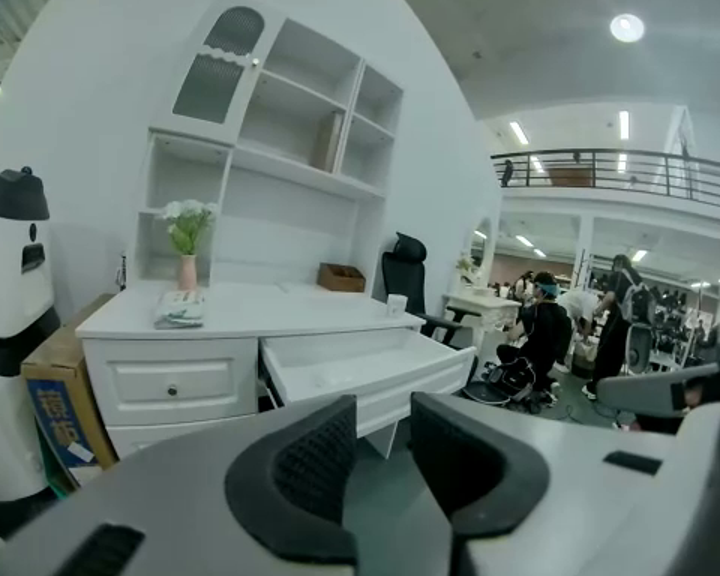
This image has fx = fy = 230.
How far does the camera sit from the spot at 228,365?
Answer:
Around 46.5 centimetres
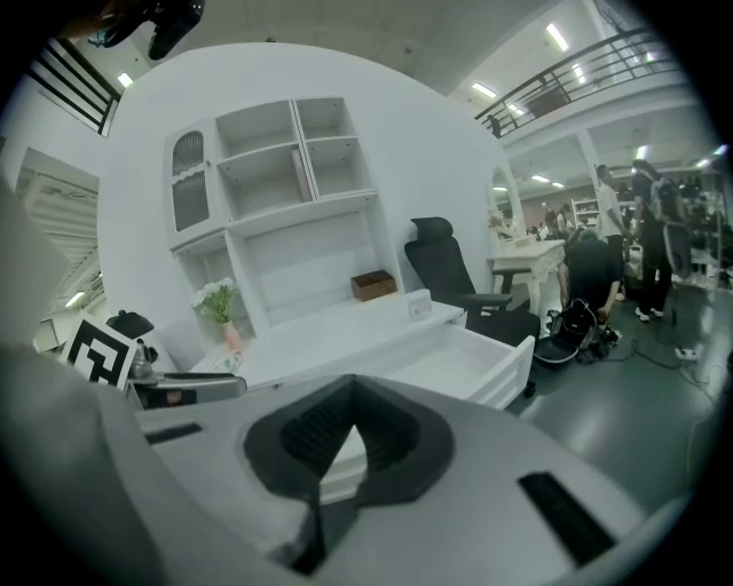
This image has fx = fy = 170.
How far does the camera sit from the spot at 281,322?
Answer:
Around 89.5 centimetres
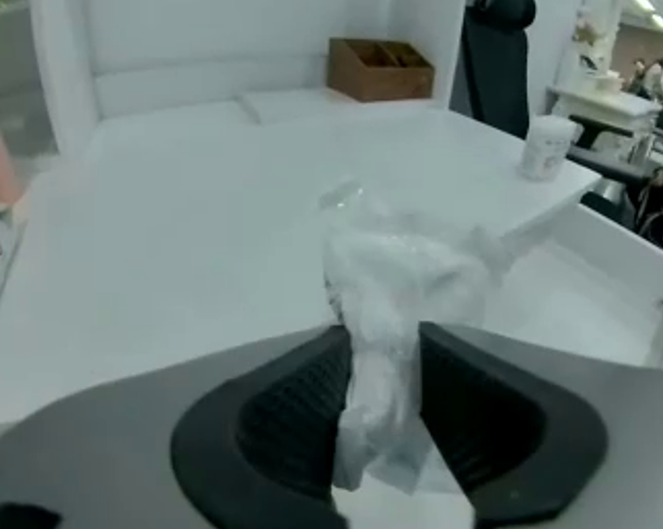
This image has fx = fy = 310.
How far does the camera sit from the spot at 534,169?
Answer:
Around 33.3 centimetres
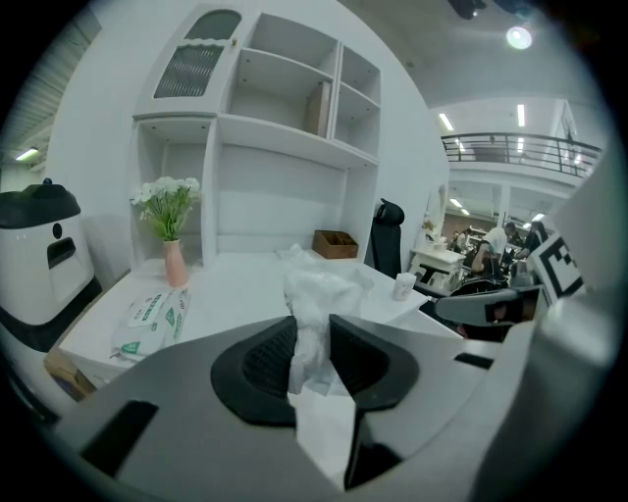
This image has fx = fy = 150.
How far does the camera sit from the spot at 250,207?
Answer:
Around 65.1 centimetres
